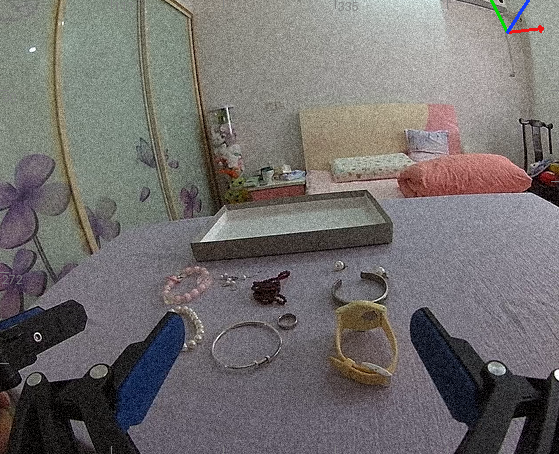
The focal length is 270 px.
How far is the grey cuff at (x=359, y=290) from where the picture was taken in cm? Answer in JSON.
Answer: {"estimate_cm": 30.3}
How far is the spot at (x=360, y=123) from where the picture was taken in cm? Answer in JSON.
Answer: {"estimate_cm": 217.3}
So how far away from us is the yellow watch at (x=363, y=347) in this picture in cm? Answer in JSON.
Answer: {"estimate_cm": 22.0}
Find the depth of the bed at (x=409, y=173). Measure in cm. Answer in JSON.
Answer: {"estimate_cm": 137.1}
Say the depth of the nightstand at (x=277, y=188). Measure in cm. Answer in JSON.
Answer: {"estimate_cm": 219.8}
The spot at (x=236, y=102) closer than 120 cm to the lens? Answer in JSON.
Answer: {"estimate": false}
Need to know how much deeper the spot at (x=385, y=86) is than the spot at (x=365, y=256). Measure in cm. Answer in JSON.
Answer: {"estimate_cm": 170.7}
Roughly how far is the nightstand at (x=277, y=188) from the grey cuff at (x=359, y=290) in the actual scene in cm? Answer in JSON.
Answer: {"estimate_cm": 193.7}
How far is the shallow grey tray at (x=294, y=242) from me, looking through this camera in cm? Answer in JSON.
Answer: {"estimate_cm": 40.9}
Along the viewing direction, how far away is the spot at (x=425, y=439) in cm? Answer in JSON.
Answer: {"estimate_cm": 12.1}
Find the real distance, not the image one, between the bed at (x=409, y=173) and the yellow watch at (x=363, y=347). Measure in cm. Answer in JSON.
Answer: {"estimate_cm": 138.2}
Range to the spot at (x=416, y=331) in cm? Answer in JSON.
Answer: {"estimate_cm": 9.6}
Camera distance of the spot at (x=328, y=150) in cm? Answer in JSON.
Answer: {"estimate_cm": 228.4}
